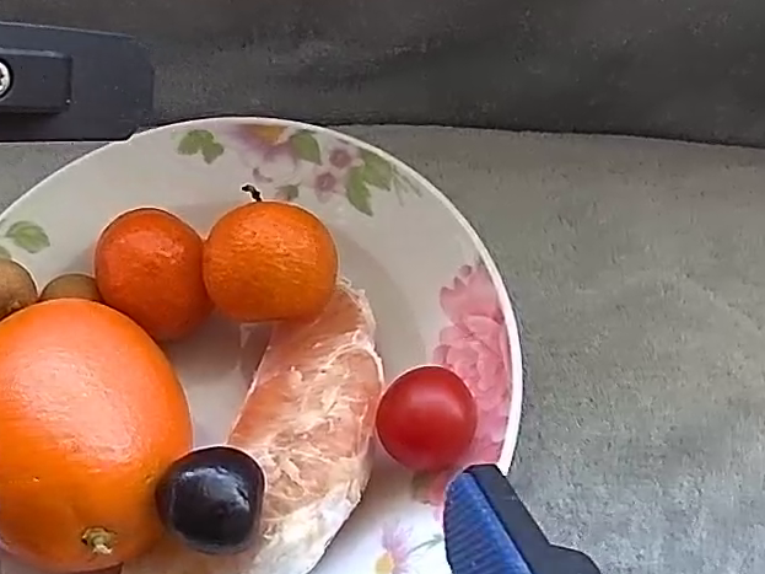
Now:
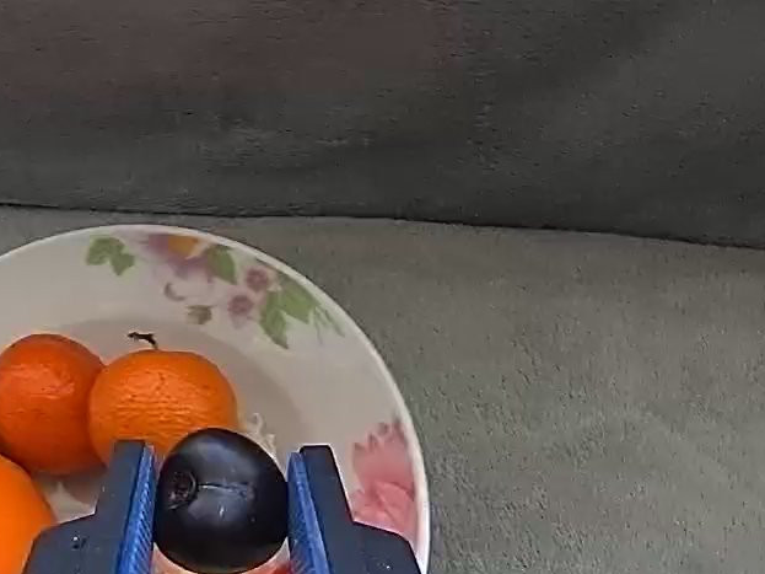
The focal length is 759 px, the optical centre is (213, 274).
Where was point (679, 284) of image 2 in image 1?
[696, 174]
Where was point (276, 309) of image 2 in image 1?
[359, 181]
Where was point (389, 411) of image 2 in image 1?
[471, 254]
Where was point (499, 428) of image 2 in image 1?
[556, 288]
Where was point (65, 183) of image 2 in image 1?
[143, 98]
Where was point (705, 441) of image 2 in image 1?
[735, 299]
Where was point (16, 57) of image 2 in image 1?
out of view
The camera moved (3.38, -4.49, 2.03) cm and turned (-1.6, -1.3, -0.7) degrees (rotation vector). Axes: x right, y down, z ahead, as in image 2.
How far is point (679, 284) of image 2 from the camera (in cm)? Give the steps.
Same point in image 1: (696, 174)
Lens distortion: too large to triangulate
Estimated depth ≈ 21.3 cm
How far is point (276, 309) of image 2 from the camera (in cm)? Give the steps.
Same point in image 1: (359, 181)
Lens distortion: small
With the camera's turn undone = (359, 181) rotated by (1.6, 1.3, 0.7) degrees = (379, 161)
Parallax in y = 161 - 309 = -148 px
Pixels from centre = 161 - 274 = -113 px
Depth = (focal length * move down - pixels from centre * move ahead) / parallax = (759 * (-4.49) - (-113) * 2.03) / (-148) = (-3407.91 - (-229.39)) / (-148) = -3178.52 / (-148) = 21.5 cm
